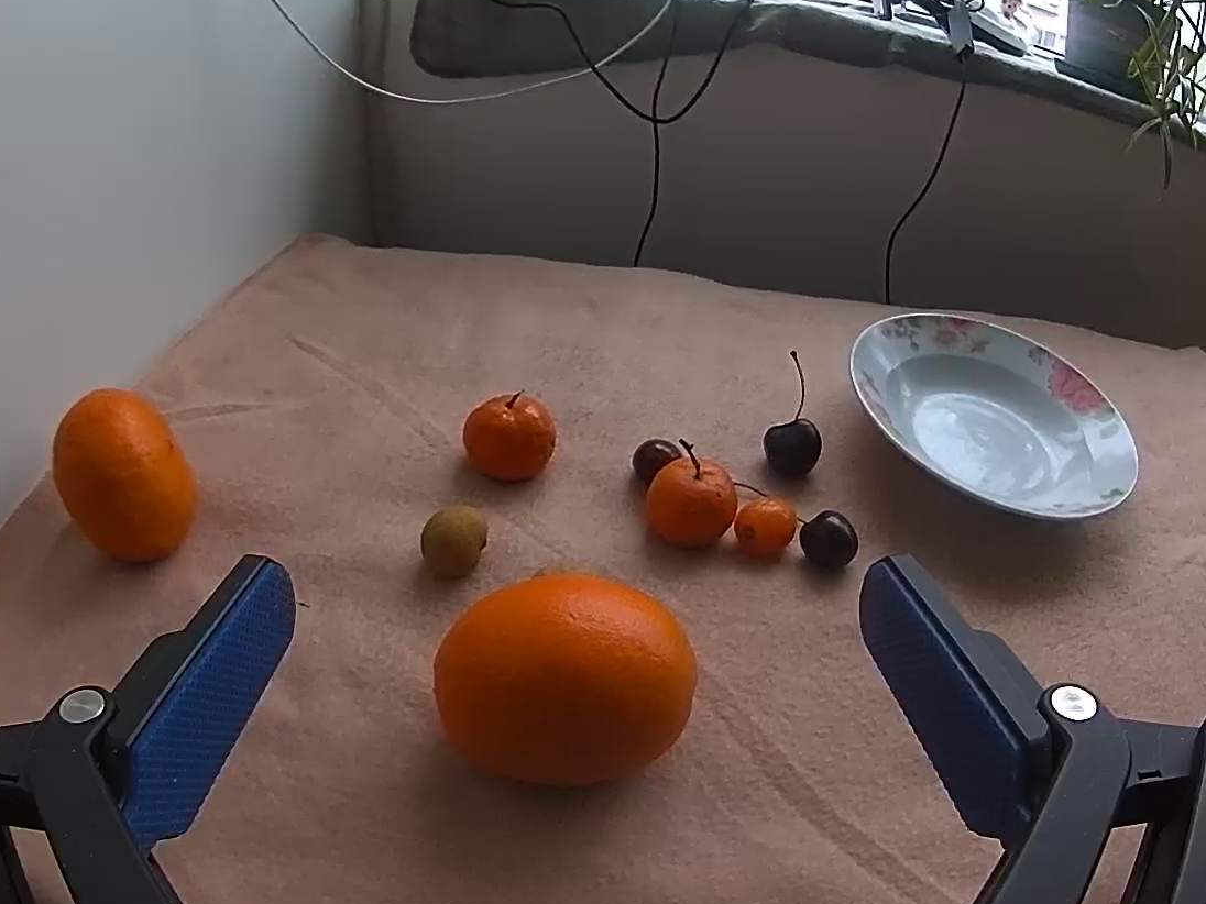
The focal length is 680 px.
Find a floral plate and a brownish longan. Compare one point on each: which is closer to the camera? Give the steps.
Floral plate: at (1075, 392), depth ≈ 32.9 cm
Brownish longan: at (455, 540), depth ≈ 24.2 cm
Comparison: 24.2 < 32.9
Closer: brownish longan
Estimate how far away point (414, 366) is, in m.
0.369
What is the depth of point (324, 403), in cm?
33.8
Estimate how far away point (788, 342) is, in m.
0.408
